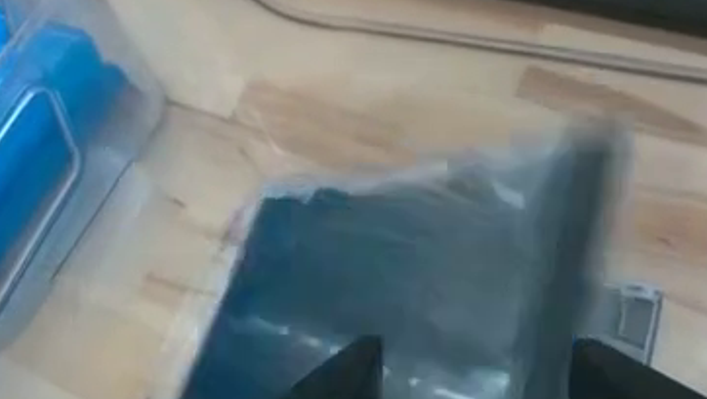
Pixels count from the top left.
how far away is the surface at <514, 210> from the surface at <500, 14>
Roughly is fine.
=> 4 inches
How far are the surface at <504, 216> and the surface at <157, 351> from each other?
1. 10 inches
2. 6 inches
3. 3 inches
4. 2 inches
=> 2. 6 inches
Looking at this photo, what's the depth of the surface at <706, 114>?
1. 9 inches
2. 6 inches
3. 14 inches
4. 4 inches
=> 1. 9 inches
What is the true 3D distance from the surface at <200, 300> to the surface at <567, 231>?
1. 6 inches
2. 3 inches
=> 1. 6 inches
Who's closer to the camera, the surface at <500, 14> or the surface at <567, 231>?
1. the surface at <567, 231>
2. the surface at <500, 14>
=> 1. the surface at <567, 231>
